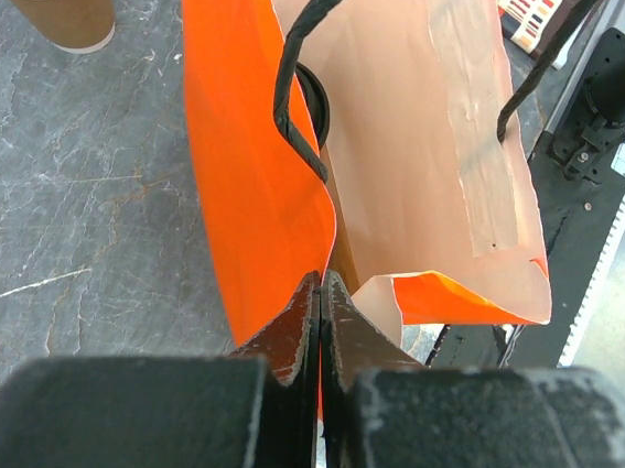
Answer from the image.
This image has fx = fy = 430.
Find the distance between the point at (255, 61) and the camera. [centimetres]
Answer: 16.0 centimetres
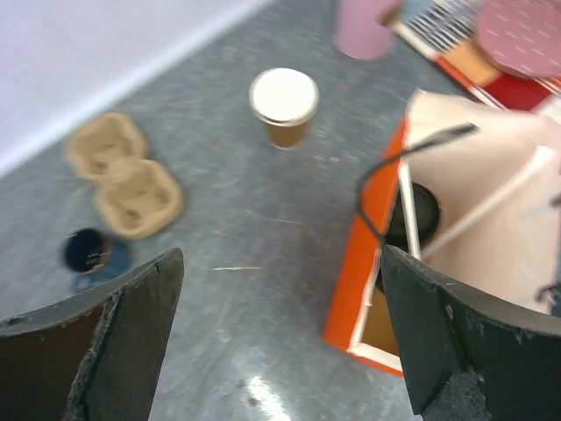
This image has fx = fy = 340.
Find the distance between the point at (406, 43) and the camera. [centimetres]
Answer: 63.6 centimetres
